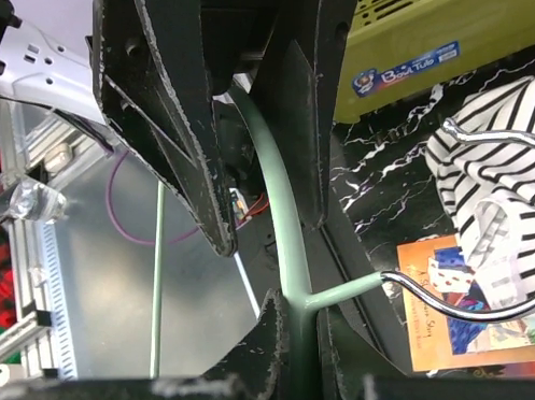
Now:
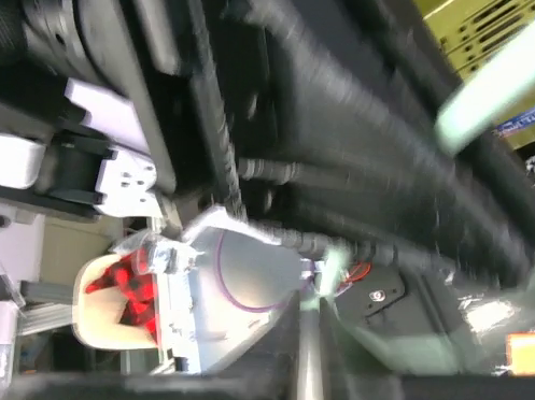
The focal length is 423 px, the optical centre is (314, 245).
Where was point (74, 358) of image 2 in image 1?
out of view
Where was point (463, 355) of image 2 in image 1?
[354, 273]
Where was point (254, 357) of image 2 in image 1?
on the gripper
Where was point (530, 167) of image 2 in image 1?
[412, 115]
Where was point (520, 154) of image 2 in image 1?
[404, 106]
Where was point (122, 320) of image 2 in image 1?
out of view
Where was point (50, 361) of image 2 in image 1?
out of view
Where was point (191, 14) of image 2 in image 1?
out of view
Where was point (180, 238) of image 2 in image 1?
[45, 185]
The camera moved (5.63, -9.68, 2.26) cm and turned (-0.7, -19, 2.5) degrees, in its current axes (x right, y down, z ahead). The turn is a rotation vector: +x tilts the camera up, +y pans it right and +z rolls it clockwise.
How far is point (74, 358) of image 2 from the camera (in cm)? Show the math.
In image 1: out of view, so can't triangulate
Estimated depth ≈ 250.9 cm
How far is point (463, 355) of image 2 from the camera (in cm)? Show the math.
In image 1: (354, 273)
Lens distortion: small
With the camera's turn undone = (354, 273) rotated by (0.7, 19, -2.5) degrees = (507, 265)
Shift in y = 265 − 355 = -90 px
Pixels from centre = 265 − 245 = 20 px
Depth = (focal length × move down − pixels from centre × move ahead) ÷ shift = (423 × (-9.68) − 20 × 2.26) ÷ (-90) = (-4094.64 − 45.2) ÷ (-90) = -4139.84 ÷ (-90) = 46.0 cm
